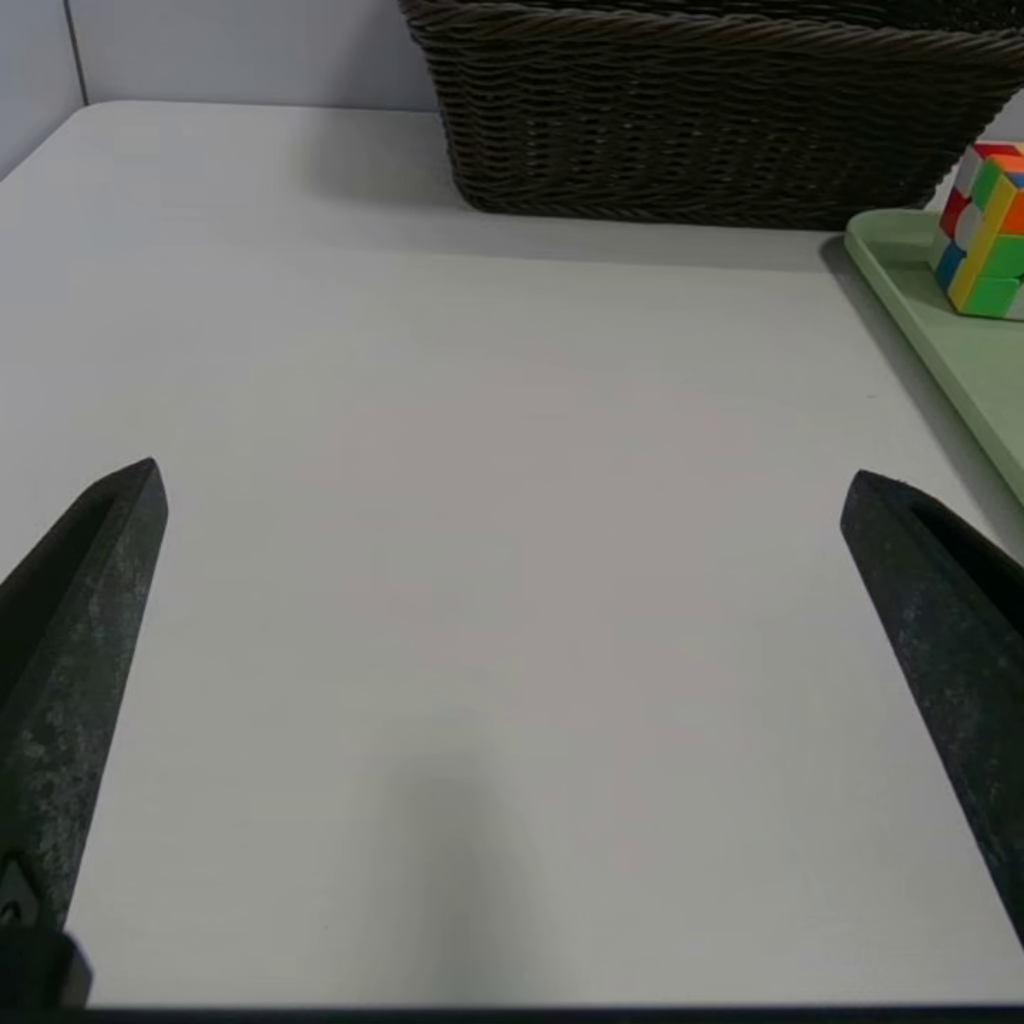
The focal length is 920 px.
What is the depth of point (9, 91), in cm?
49.6
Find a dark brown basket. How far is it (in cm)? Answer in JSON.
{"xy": [700, 111], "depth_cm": 40.8}
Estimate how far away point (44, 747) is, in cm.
8.2
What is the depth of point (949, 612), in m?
0.100
